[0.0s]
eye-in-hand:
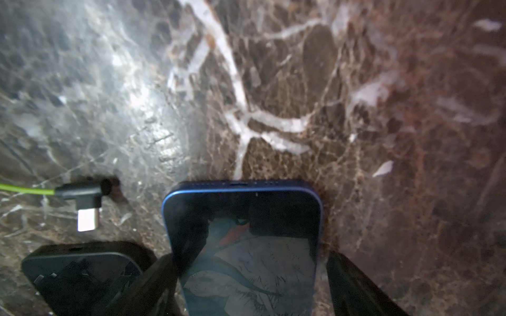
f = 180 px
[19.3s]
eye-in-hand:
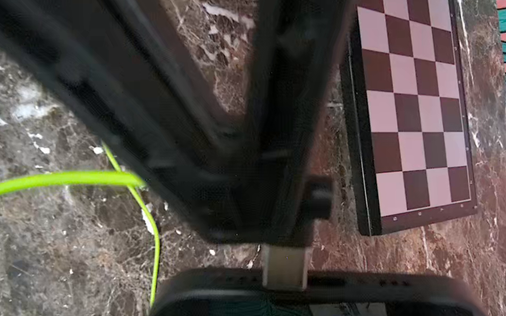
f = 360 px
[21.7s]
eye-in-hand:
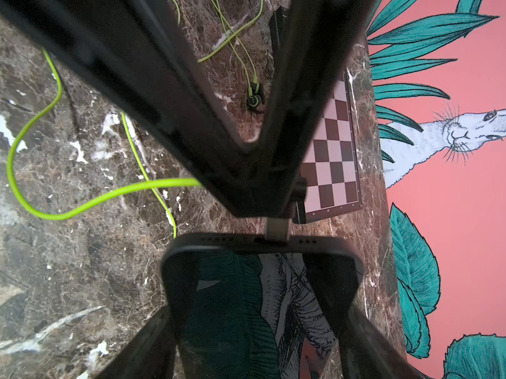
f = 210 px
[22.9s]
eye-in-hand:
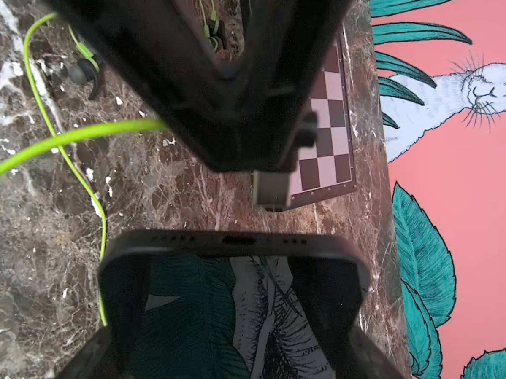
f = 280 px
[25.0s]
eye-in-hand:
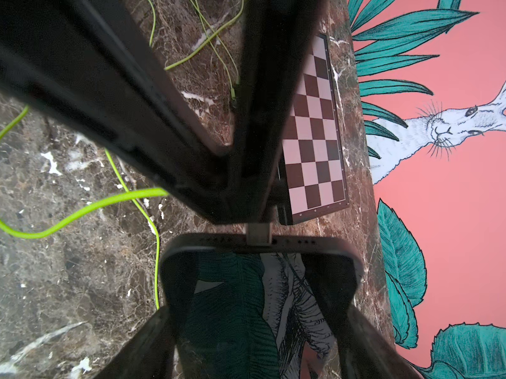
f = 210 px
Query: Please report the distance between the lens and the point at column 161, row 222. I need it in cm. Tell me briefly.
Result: It's roughly 22.0 cm from the lens.
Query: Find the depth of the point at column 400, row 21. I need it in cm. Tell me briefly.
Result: That's 43.4 cm.
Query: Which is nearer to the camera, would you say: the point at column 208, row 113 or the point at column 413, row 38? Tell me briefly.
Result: It looks like the point at column 208, row 113 is nearer.
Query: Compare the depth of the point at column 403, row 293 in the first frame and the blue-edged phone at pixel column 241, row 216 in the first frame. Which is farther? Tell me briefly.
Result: That's the point at column 403, row 293 in the first frame.
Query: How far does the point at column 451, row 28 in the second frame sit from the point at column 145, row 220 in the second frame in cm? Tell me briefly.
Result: Looks like 33.2 cm.
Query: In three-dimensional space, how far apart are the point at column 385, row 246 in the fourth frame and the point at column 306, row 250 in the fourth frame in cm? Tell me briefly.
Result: It's about 47.2 cm.
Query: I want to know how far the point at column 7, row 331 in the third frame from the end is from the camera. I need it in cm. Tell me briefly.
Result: Its depth is about 15.4 cm.
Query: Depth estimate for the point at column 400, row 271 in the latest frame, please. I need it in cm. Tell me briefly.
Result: I'd estimate 49.5 cm.
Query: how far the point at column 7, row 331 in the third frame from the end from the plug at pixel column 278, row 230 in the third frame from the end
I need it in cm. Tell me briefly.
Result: Estimated: 22.4 cm.
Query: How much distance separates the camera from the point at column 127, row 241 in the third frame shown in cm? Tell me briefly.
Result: The point at column 127, row 241 in the third frame shown sits about 19.9 cm away.
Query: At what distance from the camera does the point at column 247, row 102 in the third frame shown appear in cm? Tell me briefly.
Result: The depth is 28.5 cm.
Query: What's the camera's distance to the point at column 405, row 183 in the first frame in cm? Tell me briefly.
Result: 7.6 cm or so.
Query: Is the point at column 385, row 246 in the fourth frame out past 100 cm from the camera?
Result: nope
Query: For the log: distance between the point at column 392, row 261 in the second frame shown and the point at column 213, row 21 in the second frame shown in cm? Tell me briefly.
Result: About 23.9 cm, straight-line.
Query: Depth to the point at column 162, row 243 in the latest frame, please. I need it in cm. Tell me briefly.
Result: Maybe 21.8 cm.
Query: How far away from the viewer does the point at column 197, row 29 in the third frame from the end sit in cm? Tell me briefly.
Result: About 25.4 cm.
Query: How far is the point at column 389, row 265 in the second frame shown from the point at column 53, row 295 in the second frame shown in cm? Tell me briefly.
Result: My estimate is 25.6 cm.
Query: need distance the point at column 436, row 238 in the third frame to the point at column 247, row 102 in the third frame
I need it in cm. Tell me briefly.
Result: approx 46.9 cm
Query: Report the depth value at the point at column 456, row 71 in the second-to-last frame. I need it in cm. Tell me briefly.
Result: Close to 45.3 cm.
